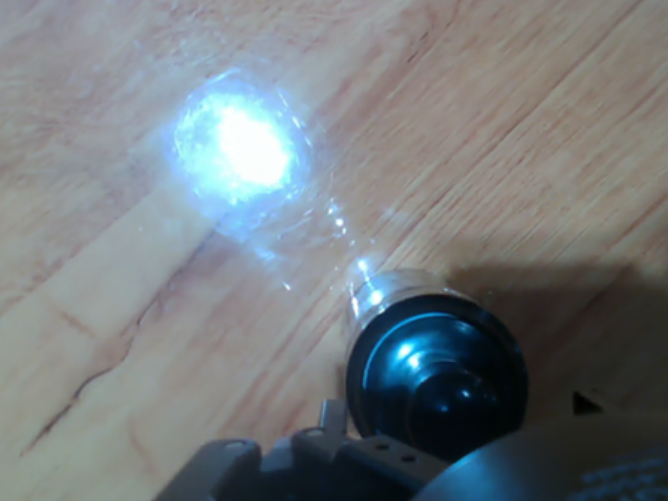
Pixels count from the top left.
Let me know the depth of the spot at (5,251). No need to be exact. roughly 35 cm
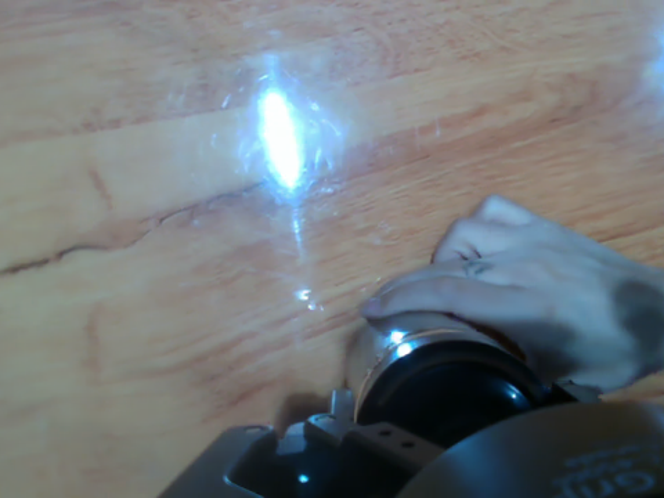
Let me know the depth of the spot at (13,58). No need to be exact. roughly 29 cm
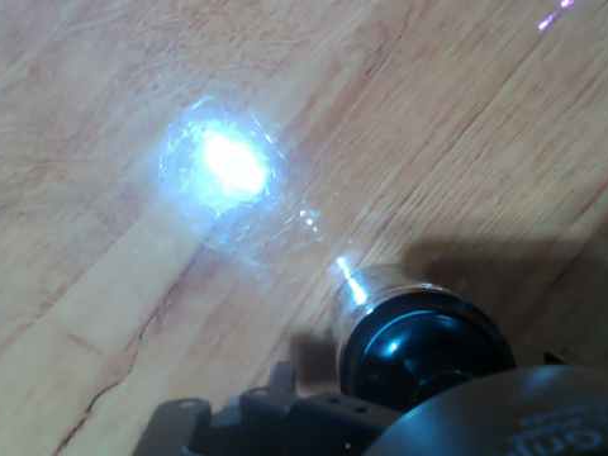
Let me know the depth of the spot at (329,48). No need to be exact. roughly 31 cm
